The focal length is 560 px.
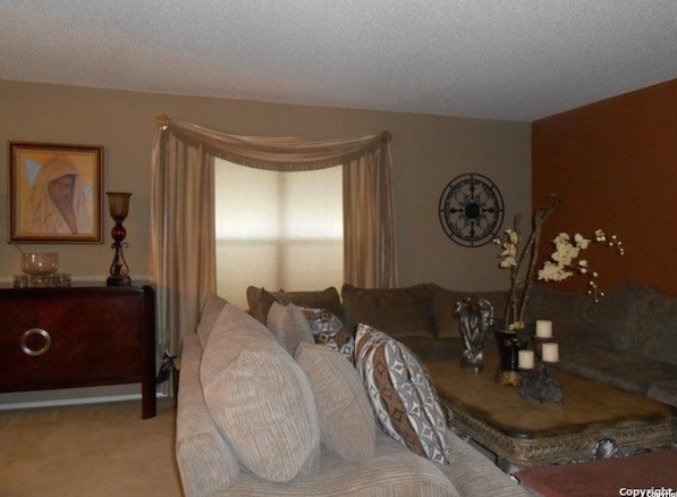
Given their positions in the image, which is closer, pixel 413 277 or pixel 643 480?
pixel 643 480

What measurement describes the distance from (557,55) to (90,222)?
359 cm

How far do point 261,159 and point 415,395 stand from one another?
3218mm

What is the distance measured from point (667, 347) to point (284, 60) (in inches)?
123

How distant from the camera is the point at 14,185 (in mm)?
4193

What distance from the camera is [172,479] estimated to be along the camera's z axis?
2.98 metres

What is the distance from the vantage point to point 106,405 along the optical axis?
431 cm

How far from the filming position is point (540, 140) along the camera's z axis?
18.0 feet

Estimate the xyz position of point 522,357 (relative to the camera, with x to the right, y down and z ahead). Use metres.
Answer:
(0.94, 0.56, 2.87)

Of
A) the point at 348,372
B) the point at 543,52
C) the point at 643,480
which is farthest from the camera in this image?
the point at 543,52

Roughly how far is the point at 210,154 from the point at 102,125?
848 mm

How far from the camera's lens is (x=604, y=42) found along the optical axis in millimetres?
3277

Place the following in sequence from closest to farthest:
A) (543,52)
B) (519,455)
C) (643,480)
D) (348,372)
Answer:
(643,480)
(348,372)
(519,455)
(543,52)

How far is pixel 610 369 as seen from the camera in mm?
3476

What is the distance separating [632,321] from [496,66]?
6.66 feet

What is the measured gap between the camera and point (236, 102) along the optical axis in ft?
15.5

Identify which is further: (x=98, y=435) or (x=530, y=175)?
(x=530, y=175)

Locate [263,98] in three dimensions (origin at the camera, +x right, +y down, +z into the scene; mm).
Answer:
(-627, -1261, 4674)

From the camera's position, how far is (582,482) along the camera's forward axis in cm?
151

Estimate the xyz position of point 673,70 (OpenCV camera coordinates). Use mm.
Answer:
(2319, -1231, 3835)

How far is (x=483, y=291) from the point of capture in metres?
5.49

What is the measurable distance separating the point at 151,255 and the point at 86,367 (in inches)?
39.1
